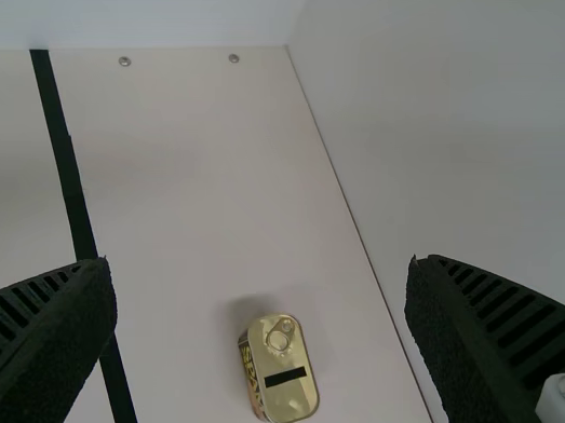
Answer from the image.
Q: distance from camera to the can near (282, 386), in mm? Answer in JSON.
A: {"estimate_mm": 397}
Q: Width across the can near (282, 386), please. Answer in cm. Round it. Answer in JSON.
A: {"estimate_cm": 6}
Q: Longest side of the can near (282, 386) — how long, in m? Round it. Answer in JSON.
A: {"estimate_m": 0.10}
